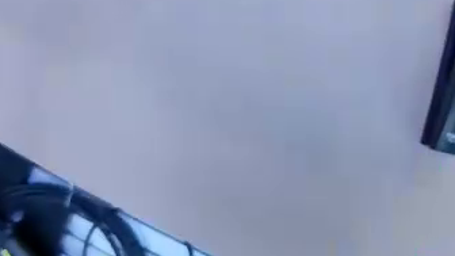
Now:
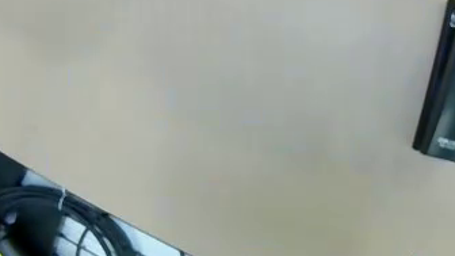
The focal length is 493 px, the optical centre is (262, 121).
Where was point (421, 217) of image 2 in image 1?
[428, 211]
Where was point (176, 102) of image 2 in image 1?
[189, 99]
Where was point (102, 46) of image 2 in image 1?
[114, 45]
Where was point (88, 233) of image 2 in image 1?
[96, 230]
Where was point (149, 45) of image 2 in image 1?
[161, 43]
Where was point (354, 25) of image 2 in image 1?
[363, 24]
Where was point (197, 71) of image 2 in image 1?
[209, 69]
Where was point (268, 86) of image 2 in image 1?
[280, 83]
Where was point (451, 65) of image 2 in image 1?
out of view
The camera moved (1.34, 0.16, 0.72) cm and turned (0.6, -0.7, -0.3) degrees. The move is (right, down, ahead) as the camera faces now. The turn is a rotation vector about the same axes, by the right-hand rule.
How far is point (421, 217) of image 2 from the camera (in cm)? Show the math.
In image 1: (428, 211)
Lens distortion: too large to triangulate
Depth ≈ 37.0 cm
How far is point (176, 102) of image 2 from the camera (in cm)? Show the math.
In image 1: (189, 99)
Lens distortion: small
With the camera's turn undone = (189, 99) rotated by (-0.6, 0.7, 0.3) degrees = (195, 104)
Shift in x = 195 - 176 = 19 px
Pixels from centre = 195 - 262 = -67 px
Depth = (focal length · move right - pixels from centre · move ahead) / shift = (493 · 1.34 - (-67) · 0.72) / 19 = (660.62 - (-48.24)) / 19 = 708.86 / 19 = 37.3 cm
